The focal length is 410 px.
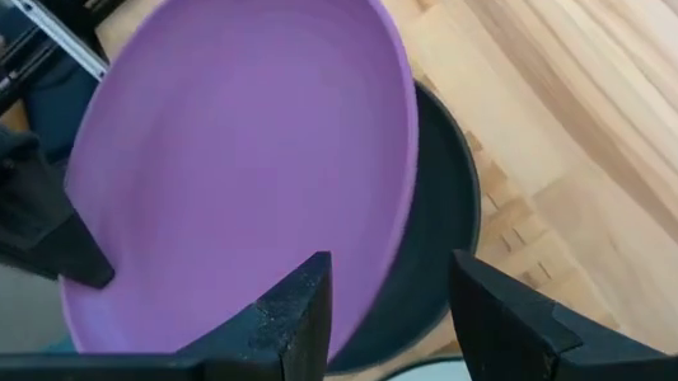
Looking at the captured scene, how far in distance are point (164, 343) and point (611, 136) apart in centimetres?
42.2

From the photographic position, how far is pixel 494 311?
0.08 meters

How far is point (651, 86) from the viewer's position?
387mm

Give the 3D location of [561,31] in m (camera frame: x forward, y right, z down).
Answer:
(0.424, 0.235, -0.168)

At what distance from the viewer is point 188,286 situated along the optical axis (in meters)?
0.21

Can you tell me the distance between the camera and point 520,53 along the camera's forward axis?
43.6cm

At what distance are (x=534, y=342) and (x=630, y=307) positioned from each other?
399 mm

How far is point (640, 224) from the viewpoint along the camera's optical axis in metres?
0.38

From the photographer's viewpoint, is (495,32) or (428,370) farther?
(495,32)

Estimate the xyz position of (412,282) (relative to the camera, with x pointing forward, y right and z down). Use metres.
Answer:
(0.239, 0.043, 0.054)

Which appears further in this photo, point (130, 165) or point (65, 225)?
point (130, 165)

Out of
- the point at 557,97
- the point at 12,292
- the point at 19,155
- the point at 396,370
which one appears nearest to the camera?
the point at 19,155

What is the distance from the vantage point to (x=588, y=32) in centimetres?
41.4

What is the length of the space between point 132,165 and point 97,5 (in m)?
0.56

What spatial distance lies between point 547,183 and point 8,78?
83.3cm

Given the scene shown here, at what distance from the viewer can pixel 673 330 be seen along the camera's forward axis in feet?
1.17

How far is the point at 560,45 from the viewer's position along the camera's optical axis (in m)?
0.42

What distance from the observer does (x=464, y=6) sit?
1.524ft

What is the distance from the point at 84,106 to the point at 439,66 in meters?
0.94

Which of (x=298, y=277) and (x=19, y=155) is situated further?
(x=19, y=155)

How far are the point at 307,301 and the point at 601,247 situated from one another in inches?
15.97

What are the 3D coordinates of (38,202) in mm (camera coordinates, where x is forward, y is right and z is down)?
(206, -146, 6)

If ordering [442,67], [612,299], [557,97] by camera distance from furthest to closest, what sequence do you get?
1. [442,67]
2. [557,97]
3. [612,299]
